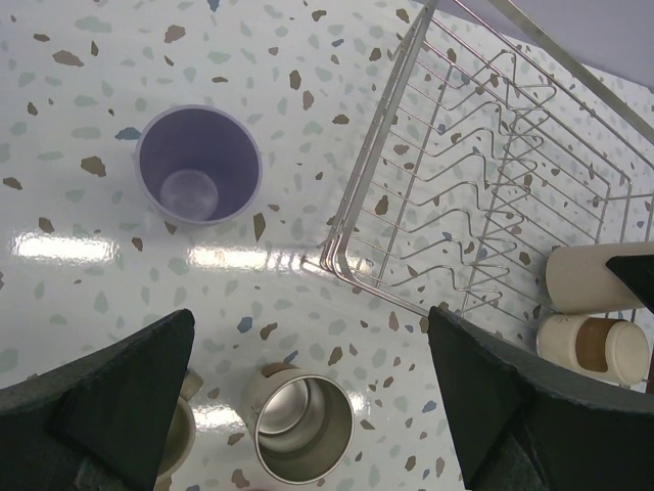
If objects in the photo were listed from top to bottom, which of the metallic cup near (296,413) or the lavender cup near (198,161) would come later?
the metallic cup
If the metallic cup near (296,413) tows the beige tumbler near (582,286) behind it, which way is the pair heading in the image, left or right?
left
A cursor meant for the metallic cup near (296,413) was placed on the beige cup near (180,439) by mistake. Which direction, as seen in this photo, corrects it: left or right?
right
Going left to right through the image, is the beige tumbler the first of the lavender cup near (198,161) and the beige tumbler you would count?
no
